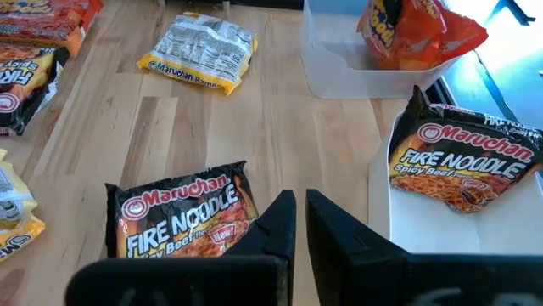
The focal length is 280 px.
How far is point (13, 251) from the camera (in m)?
0.236
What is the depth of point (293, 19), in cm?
48.1
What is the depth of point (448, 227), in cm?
30.4
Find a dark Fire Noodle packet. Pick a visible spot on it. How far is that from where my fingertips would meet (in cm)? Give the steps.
Where the fingertips would meet: pixel (304, 200), depth: about 10.9 cm
Dark Fire Noodle packet: pixel (183, 216), depth: about 25.1 cm
Forward = object depth - fingertip depth = 25.1 - 10.9 = 14.2 cm
Right of the fingertips: about -9.6 cm
Down from the fingertips: about 3.9 cm
Straight-line distance = sqrt(forward^2 + right^2 + down^2) = sqrt(14.2^2 + (-9.6)^2 + 3.9^2) = 17.6 cm
